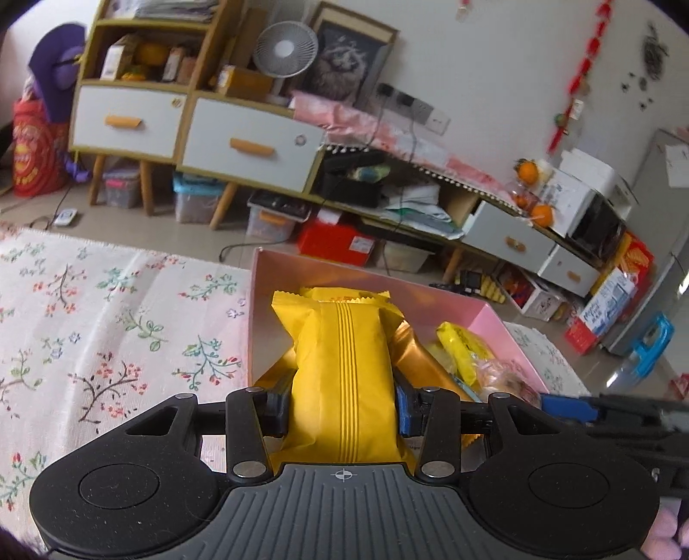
Work out how far the surface at 369,266 is from the camera's viewpoint. Report lengths in millimeters. Roughly is fine. Number only.
=> 1087
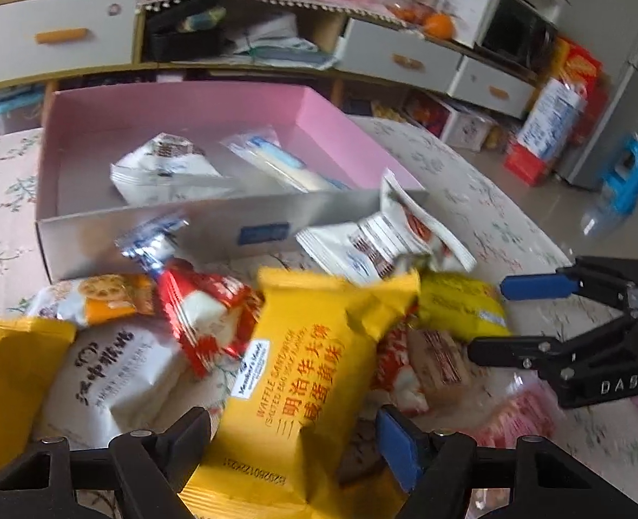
Work out how far the surface at 616,343 is from the camera's viewpoint. Report lengths in millimeters. Roughly is fine. Number only.
=> 162
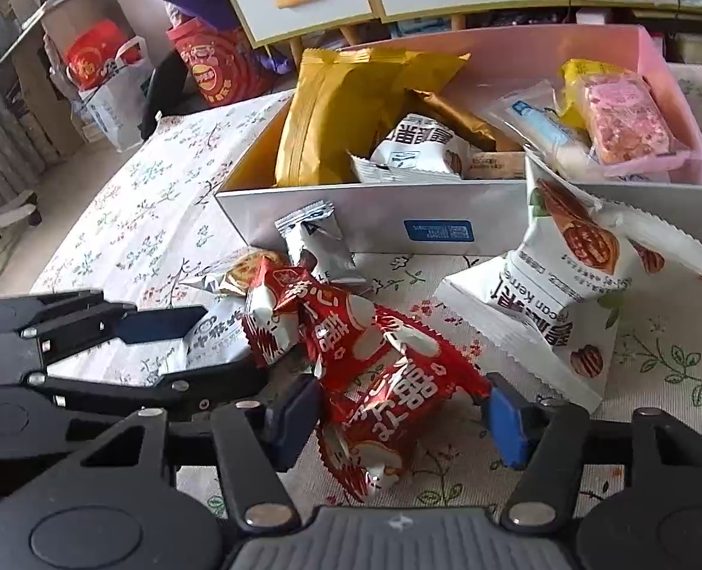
Work out how far the surface at 612,395 is from the camera's viewpoint. Report lengths in millimeters. Roughly is fine. Number only.
=> 141
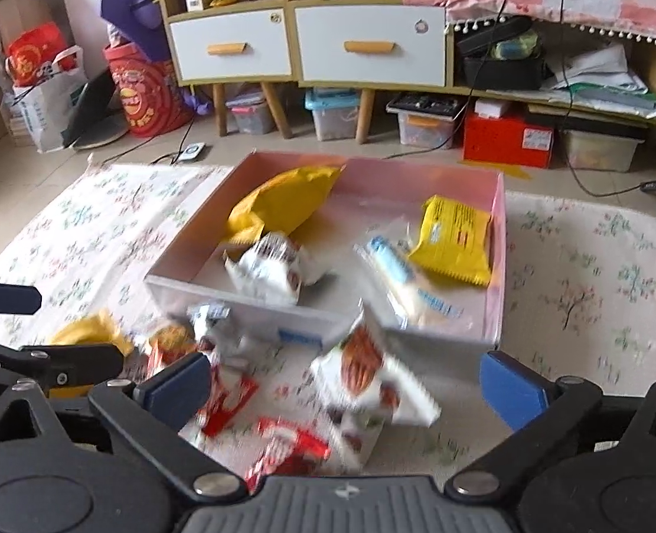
Work out how far the surface at 183,65 is from the camera's viewpoint. Report lengths in millimeters. Roughly is fine. Number only.
=> 1124
